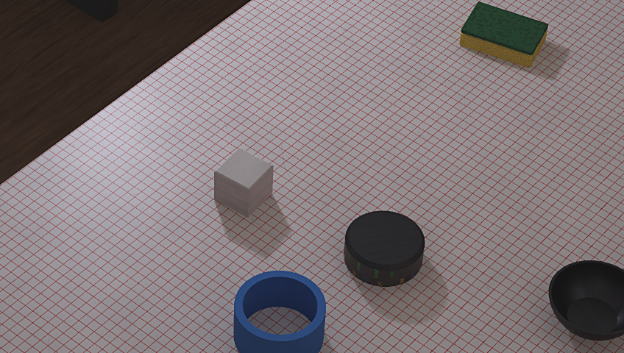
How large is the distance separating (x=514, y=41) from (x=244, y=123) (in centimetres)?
34.5

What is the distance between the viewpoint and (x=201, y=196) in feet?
6.365

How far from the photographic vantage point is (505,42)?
82.79 inches

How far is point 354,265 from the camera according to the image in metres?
1.854

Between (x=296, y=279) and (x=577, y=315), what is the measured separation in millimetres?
299

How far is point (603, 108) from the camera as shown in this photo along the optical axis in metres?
2.069

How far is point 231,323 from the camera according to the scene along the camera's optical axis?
1.817 meters

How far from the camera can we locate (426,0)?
2192 millimetres

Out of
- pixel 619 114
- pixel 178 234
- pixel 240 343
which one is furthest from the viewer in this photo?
pixel 619 114

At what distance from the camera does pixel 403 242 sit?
1.859m

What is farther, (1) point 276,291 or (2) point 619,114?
(2) point 619,114

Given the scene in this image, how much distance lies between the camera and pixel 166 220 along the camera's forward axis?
1.913 m

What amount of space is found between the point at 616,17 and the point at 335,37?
1.163 feet

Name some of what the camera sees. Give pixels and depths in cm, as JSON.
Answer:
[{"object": "can", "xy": [383, 248], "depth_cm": 185.1}, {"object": "cube", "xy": [243, 182], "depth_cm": 189.4}]

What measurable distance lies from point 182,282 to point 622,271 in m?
0.463

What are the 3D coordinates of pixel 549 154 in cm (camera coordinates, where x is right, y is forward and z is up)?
(27.2, 201.2, 2.6)

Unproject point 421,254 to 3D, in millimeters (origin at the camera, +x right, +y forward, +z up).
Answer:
(115, 1854, -82)

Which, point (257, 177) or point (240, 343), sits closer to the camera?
point (240, 343)
